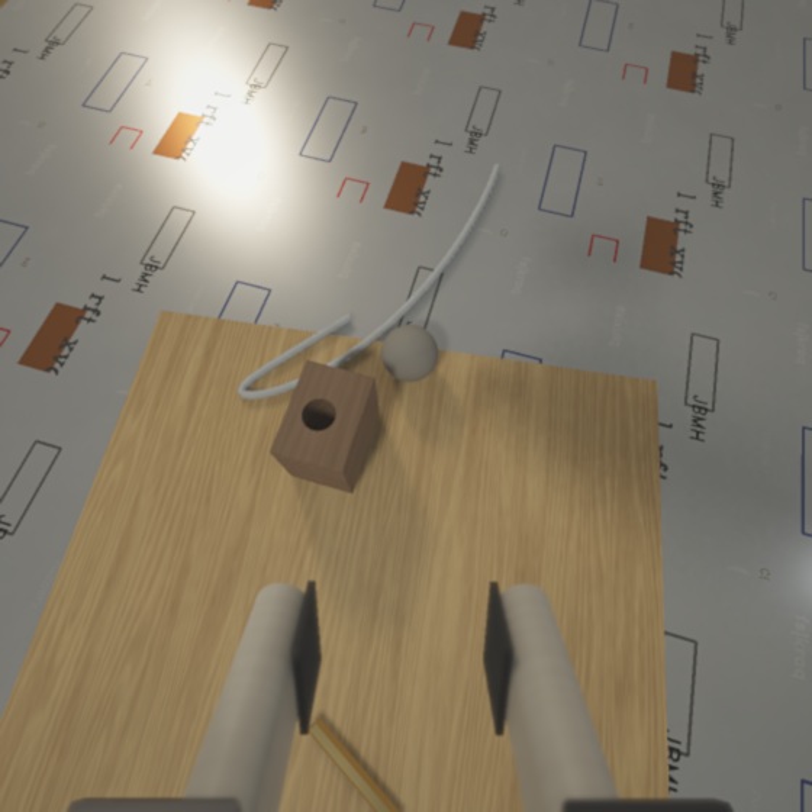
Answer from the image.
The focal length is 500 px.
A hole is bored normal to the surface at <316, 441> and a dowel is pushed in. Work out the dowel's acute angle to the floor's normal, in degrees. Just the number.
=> 0
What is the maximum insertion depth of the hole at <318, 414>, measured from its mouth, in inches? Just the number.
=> 1.3
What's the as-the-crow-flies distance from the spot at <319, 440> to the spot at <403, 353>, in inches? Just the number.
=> 3.3
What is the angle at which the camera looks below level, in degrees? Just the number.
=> 69
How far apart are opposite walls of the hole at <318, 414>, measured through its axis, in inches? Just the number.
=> 0.8
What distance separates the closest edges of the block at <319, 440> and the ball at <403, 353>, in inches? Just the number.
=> 0.9
